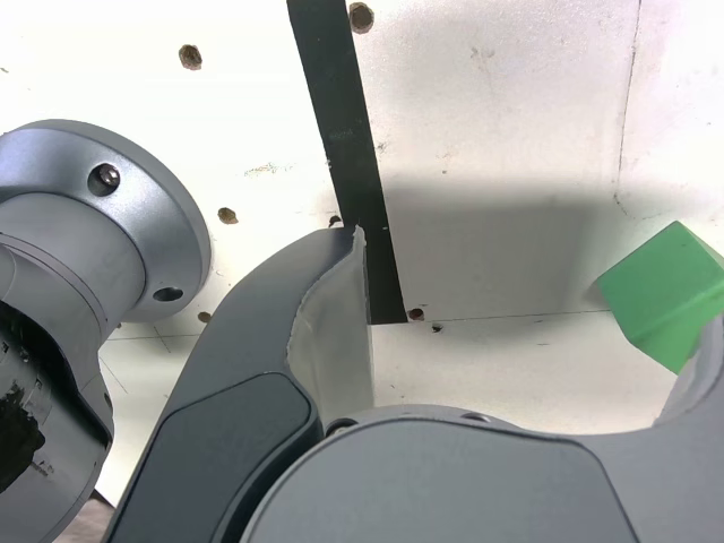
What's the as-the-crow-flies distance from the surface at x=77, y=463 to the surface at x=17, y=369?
1.6 in
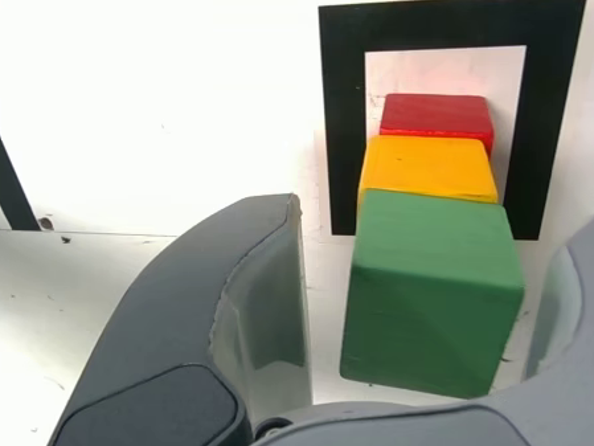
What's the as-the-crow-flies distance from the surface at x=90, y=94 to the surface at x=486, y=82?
6.9 in
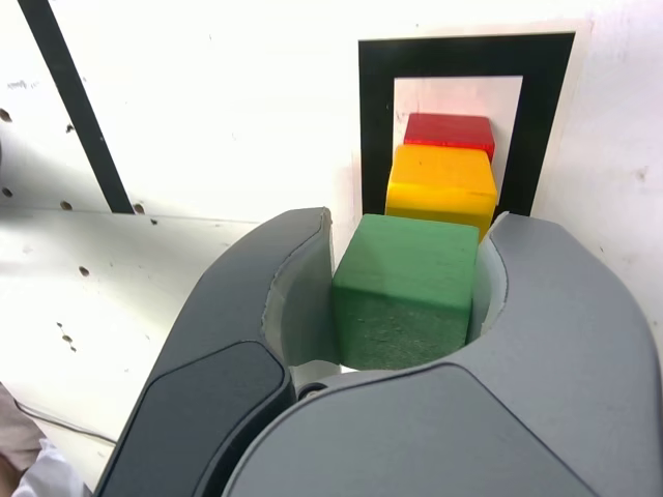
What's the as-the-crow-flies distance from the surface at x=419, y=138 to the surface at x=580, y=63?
3.2 in
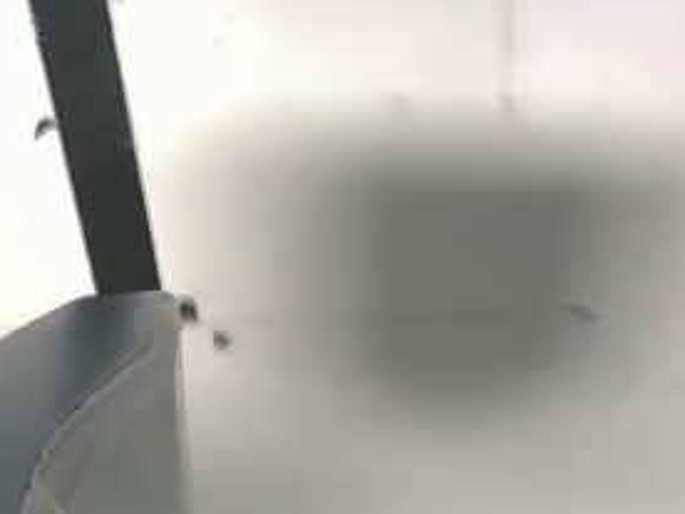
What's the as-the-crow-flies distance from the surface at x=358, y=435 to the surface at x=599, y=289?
3.2 in
